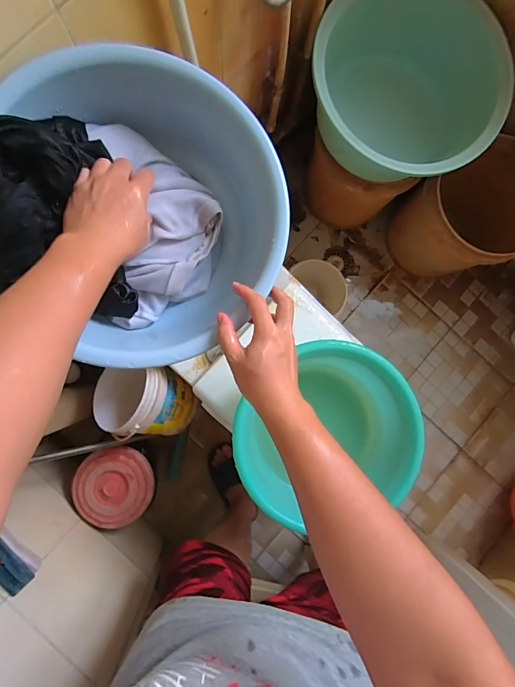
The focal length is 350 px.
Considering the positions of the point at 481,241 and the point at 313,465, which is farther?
the point at 481,241

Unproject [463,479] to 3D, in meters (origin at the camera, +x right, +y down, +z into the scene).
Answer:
(0.716, 0.468, 1.251)

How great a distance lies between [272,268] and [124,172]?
0.666 ft

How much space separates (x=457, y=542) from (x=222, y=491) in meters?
0.80

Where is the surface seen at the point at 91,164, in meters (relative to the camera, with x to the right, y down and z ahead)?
(-0.188, -0.202, 0.384)

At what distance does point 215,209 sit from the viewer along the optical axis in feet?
1.52

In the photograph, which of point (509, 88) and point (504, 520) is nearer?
point (509, 88)

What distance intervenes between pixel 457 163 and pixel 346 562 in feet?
2.74

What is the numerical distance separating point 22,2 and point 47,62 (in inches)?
2.15

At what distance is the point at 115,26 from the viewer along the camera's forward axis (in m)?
0.43

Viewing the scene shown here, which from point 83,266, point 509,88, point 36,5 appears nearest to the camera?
point 83,266

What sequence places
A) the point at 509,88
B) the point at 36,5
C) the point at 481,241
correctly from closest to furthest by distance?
the point at 36,5
the point at 509,88
the point at 481,241

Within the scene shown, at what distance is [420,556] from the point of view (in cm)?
29.1

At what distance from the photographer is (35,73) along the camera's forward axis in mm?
343

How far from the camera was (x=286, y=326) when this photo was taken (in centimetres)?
40.3

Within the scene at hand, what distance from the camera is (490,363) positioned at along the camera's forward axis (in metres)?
1.29

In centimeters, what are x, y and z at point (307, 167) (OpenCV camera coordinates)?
(17.5, -61.7, 120.5)

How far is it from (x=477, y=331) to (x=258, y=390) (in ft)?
4.07

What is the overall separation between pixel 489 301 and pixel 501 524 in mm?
779

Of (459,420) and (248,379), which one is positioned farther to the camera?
(459,420)

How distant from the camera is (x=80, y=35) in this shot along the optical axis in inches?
16.03

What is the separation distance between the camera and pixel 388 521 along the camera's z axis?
0.31 metres

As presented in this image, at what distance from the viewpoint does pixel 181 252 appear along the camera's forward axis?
0.48 metres
